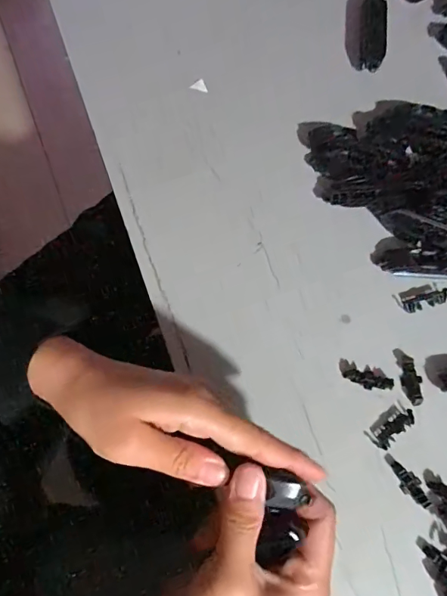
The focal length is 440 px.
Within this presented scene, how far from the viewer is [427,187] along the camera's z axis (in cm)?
34.8

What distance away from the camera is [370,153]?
36.1 centimetres

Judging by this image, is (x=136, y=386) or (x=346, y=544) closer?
(x=136, y=386)

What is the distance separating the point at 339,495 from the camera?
303 millimetres

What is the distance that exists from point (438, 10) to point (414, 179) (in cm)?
19.5

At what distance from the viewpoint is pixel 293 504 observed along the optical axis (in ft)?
0.725

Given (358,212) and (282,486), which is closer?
(282,486)

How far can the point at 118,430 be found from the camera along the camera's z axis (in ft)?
0.691

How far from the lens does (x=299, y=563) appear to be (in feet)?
0.688

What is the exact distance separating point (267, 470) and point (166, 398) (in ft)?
0.208

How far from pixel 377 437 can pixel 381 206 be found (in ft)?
0.575

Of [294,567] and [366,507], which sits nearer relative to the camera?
[294,567]

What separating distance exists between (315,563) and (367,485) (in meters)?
0.108

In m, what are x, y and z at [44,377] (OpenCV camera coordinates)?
(-0.095, 0.043, 0.225)

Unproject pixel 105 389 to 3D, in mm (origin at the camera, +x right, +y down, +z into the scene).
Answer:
(-61, 49, 220)

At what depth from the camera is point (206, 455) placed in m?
0.222

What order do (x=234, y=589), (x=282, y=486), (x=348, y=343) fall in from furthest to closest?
(x=348, y=343), (x=282, y=486), (x=234, y=589)

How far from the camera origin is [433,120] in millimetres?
371

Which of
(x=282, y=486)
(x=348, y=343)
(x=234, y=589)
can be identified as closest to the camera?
(x=234, y=589)

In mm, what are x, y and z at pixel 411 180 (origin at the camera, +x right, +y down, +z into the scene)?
(142, -87, 350)

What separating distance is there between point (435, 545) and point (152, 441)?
21.9cm

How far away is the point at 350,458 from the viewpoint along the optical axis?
30.9 centimetres

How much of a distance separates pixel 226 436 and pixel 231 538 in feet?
0.156
